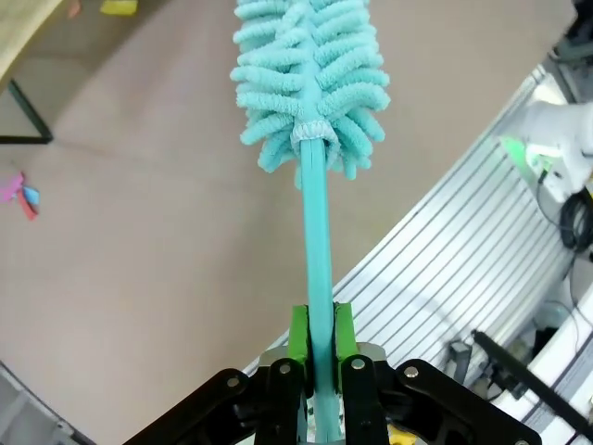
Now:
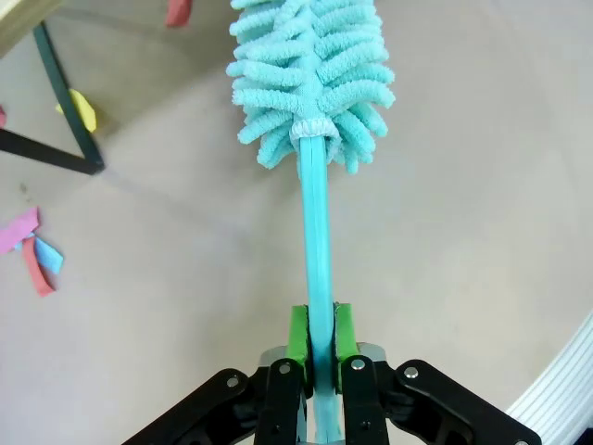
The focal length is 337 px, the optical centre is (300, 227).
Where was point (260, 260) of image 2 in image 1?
[136, 168]
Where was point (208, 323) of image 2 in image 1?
[116, 210]
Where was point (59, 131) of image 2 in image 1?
[26, 124]
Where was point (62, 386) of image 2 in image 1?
[48, 274]
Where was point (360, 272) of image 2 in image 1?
[193, 165]
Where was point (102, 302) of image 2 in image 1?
[62, 213]
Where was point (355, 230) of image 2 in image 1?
[185, 140]
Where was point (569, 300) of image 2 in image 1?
[398, 173]
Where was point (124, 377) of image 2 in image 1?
[79, 256]
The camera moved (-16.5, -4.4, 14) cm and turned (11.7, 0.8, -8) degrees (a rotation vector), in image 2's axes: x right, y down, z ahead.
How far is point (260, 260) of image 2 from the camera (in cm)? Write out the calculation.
In image 1: (136, 168)
Lens distortion: too large to triangulate
Depth by eye: about 22.6 cm
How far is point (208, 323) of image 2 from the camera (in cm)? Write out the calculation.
In image 1: (116, 210)
Lens distortion: too large to triangulate
Depth by eye: about 22.2 cm
